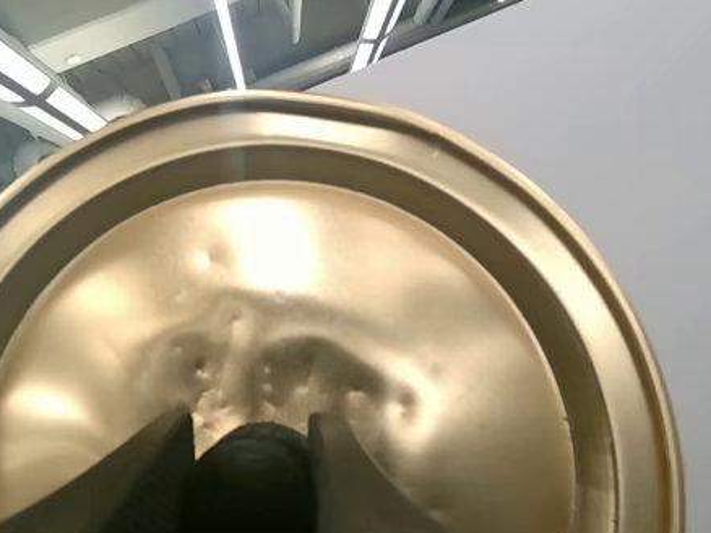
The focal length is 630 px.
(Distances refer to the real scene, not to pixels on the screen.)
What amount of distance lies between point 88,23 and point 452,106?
2.592m

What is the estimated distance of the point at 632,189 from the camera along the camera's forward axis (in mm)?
436

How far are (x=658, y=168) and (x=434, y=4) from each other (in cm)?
378.2

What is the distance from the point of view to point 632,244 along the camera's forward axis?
0.425 meters

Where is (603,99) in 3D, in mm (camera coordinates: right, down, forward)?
(176, -119, 463)

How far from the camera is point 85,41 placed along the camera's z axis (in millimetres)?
2675

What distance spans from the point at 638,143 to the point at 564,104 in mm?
58

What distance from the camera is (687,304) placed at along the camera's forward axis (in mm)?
403

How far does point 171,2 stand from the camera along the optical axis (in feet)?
8.706

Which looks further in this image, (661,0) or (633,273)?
(661,0)

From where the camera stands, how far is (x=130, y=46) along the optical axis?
3.066 meters

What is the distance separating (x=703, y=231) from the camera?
0.428m

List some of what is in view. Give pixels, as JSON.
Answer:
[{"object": "gold lid", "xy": [278, 254]}]

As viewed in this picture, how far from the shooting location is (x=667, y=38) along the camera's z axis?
480 millimetres

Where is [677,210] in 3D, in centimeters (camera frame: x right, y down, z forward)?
(21.3, -3.7, 43.0)

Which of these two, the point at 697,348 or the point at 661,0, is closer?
the point at 697,348

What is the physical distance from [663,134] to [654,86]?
0.039m
